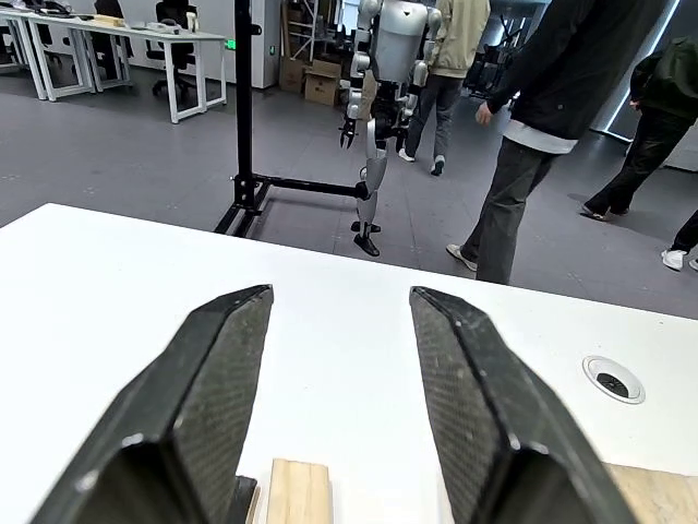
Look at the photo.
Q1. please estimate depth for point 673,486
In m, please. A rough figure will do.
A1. 0.23

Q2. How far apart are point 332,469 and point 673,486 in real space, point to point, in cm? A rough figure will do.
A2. 24

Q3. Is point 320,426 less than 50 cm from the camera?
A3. Yes

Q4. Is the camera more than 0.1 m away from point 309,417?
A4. Yes

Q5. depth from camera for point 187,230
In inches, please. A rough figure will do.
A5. 17

